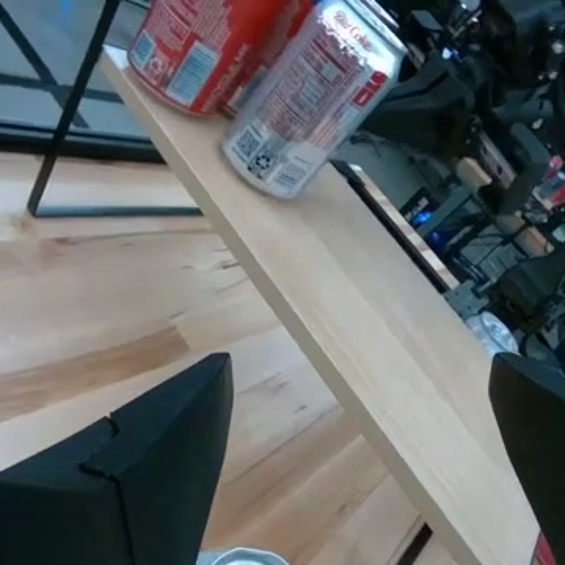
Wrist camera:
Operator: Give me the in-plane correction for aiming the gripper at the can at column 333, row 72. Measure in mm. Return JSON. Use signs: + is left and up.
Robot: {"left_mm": 1, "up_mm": 68}
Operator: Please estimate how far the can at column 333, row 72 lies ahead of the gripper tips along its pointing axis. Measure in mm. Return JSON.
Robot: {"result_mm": 194}
